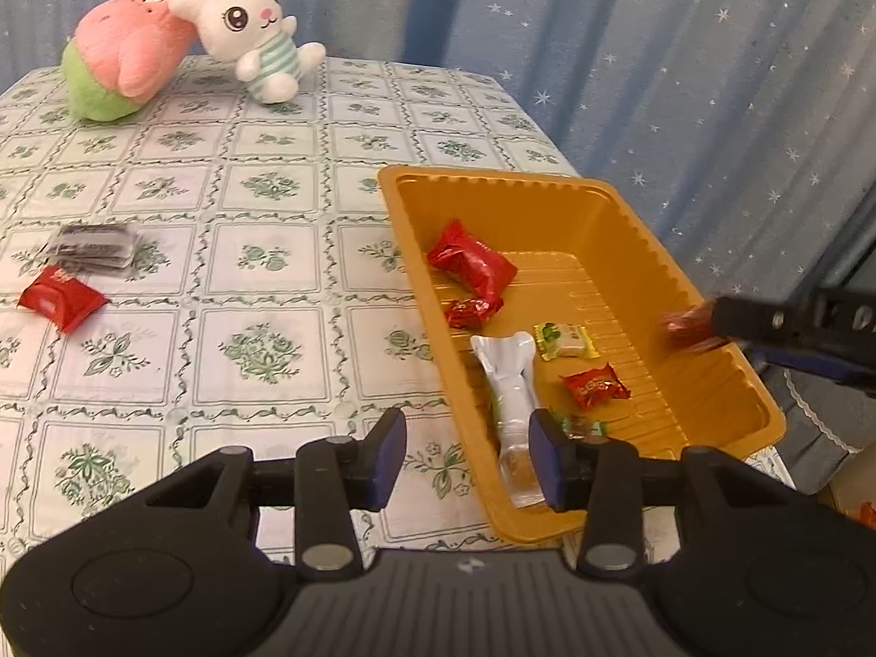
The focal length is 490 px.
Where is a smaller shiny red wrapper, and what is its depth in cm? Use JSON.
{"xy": [592, 387], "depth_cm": 30.6}
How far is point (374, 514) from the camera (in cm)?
22.9
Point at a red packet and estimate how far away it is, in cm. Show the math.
Pixel: (474, 264)
Opposite edges: (439, 238), (507, 286)
Span in pixels = sqrt((507 - 439)^2 + (286 - 238)^2) = 83 px
Actual span: about 6.1 cm
Depth = focal length * actual span / span in pixels = 490 * 6.1 / 83 = 36.0 cm
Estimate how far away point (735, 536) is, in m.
0.06
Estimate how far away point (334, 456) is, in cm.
9.4
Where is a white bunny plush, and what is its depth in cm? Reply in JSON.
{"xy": [240, 21], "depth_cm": 40.6}
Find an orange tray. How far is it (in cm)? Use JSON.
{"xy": [592, 267], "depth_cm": 41.6}
